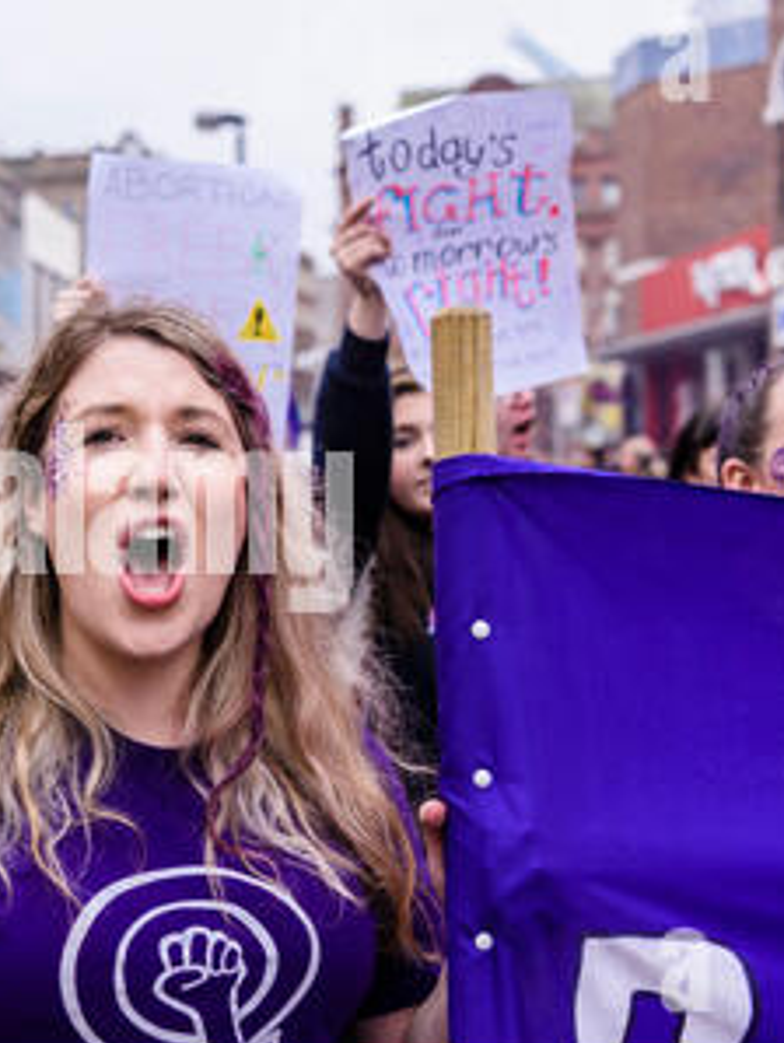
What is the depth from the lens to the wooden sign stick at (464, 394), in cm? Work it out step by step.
Edge pixels: (458, 307), (466, 454)
Physical size across the line of sight: about 16.2 cm
Size in pixels = sqrt((466 - 458)^2 + (454 - 307)^2) = 147 px
Focal length: about 1700 px
Distance from the camera = focal length * physical size / size in pixels = 1700 * 16.2 / 147 = 187.3 cm
